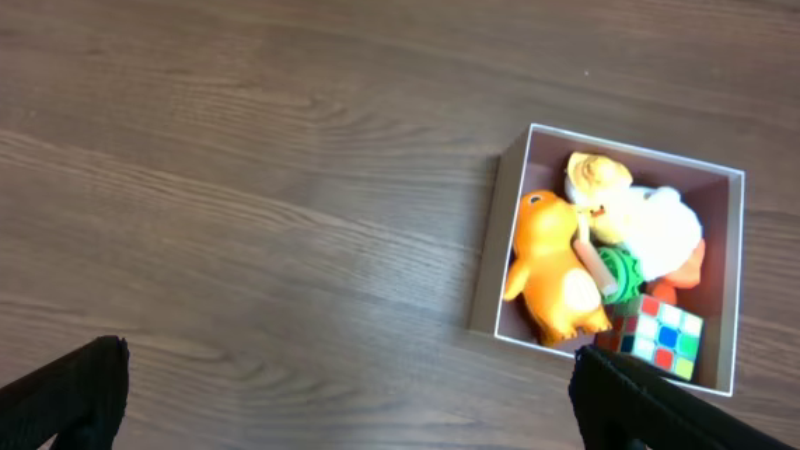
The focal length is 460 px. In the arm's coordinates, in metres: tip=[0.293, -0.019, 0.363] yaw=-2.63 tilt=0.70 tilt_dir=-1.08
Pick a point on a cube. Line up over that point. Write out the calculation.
Cube: pixel (654, 335)
Spot straight below the gripper: (345, 321)
Error right in the picture ≈ 0.272 m
Error up in the picture ≈ -0.010 m
Picture right, in the arm's axes = (cos(yaw), sin(yaw)) = (cos(-2.63), sin(-2.63)) = (-0.872, -0.490)
Picture up, in the arm's axes = (-sin(yaw), cos(yaw)) = (0.490, -0.872)
Move = error right · picture right + error up · picture up = 0.272 · (-0.872, -0.490) + (-0.010) · (0.490, -0.872) = (-0.242, -0.125) m
Target = tip + move = (0.293, -0.019) + (-0.242, -0.125) = (0.051, -0.144) m
Distance to move = √((-0.242)² + (-0.125)²) = 0.272 m
Lined up to begin with (within 0.02 m)? 0.272 ≥ 0.02, so no
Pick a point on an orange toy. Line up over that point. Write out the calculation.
Orange toy: pixel (549, 275)
Spot straight below the gripper: (345, 321)
Error right in the picture ≈ 0.183 m
Error up in the picture ≈ 0.042 m
Picture right, in the arm's axes = (cos(yaw), sin(yaw)) = (cos(-2.63), sin(-2.63)) = (-0.872, -0.490)
Picture up, in the arm's axes = (-sin(yaw), cos(yaw)) = (0.490, -0.872)
Move = error right · picture right + error up · picture up = 0.183 · (-0.872, -0.490) + 0.042 · (0.490, -0.872) = (-0.139, -0.126) m
Target = tip + move = (0.293, -0.019) + (-0.139, -0.126) = (0.154, -0.145) m
Distance to move = √((-0.139)² + (-0.126)²) = 0.188 m
Lined up to begin with (within 0.02 m)? 0.188 ≥ 0.02, so no
